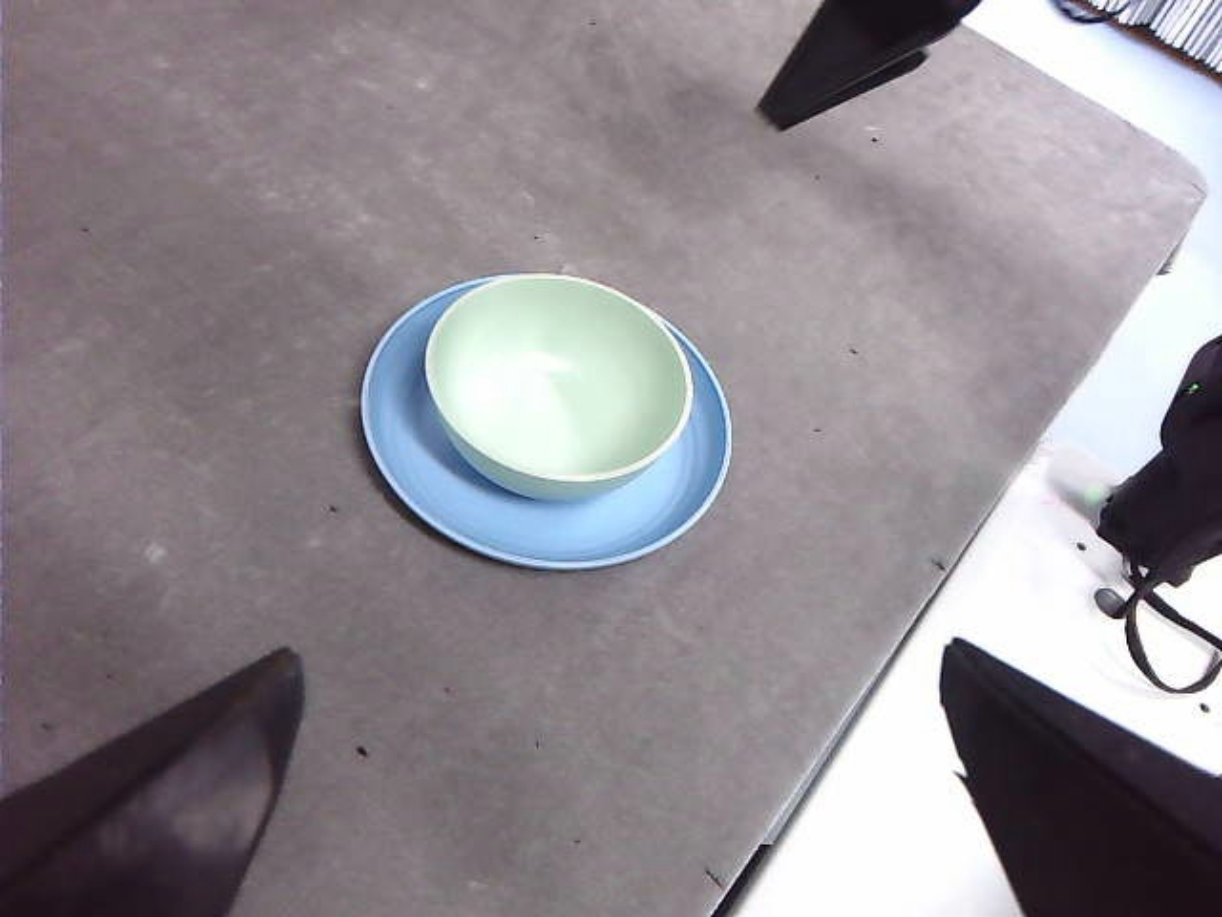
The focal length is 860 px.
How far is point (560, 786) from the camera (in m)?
0.380
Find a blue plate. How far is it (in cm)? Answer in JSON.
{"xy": [634, 520], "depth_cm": 45.8}
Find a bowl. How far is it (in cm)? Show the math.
Position in the image: (558, 377)
Edge pixels: (448, 436), (665, 328)
Span in pixels = √((665 − 448)² + (436 − 328)²) = 242 px
True span ≈ 13.5 cm
Depth = focal length × true span / span in pixels = 860 × 13.5 / 242 = 48.0 cm
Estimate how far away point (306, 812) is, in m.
0.353
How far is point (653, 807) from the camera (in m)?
0.384
